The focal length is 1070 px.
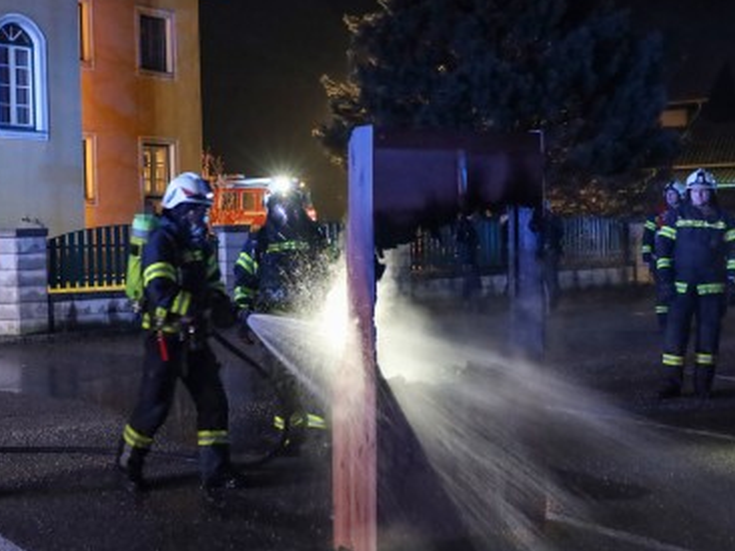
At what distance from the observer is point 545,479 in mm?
6300

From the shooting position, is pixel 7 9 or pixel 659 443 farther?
pixel 7 9

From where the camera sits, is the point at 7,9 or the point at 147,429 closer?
the point at 147,429

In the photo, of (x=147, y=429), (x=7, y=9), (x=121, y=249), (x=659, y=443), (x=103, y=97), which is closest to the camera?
(x=147, y=429)

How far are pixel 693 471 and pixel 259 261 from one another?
10.9ft

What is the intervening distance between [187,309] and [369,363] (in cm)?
151

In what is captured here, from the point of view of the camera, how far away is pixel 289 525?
217 inches

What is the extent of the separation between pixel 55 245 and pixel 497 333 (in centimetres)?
611

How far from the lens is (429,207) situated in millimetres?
5095

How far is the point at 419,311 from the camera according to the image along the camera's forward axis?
1778cm

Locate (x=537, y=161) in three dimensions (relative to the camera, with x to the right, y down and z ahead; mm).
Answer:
(872, -588, 5531)

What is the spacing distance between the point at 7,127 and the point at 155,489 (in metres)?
15.5

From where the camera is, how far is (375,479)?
4.87 meters

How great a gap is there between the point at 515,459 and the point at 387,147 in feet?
6.12

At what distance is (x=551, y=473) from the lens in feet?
21.4

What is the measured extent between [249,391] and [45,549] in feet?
15.3

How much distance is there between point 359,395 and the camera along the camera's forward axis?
4957 mm

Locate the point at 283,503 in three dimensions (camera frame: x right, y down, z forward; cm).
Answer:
(-47, 126, 593)

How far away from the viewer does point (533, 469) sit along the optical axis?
6.08 metres

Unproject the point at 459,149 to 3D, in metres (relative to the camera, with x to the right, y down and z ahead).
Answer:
(0.44, -0.61, 5.15)

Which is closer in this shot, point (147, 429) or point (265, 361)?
point (147, 429)

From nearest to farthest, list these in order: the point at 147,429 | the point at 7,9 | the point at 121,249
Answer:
the point at 147,429 < the point at 121,249 < the point at 7,9

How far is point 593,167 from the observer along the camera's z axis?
24016mm
